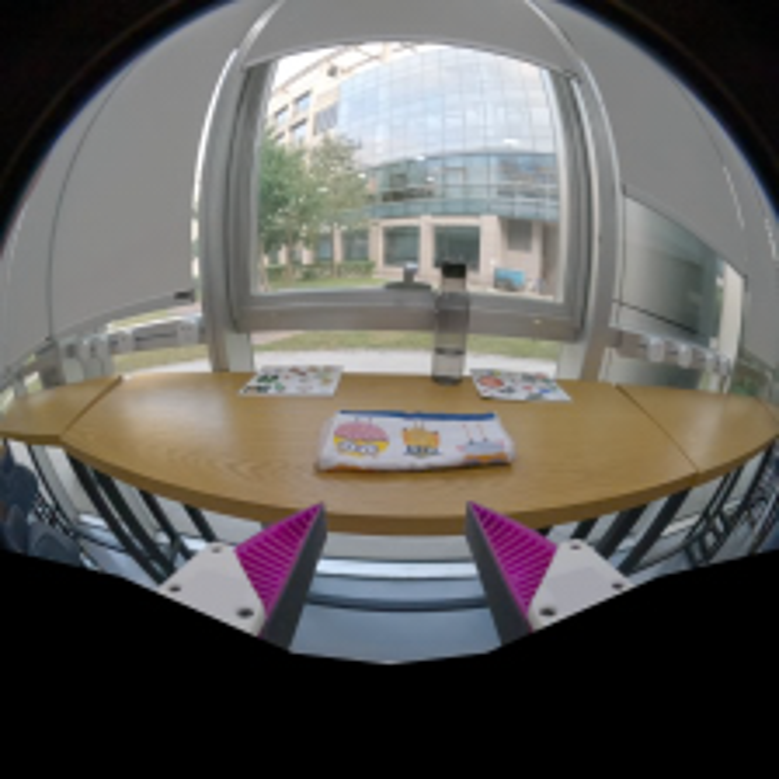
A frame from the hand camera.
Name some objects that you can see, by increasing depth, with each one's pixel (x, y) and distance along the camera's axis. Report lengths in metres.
- colorful sticker sheet: [352, 439]; 0.423 m
- clear water bottle: [453, 297]; 0.555 m
- colorful sticker sheet: [495, 384]; 0.631 m
- colorful sticker sheet: [269, 380]; 0.646 m

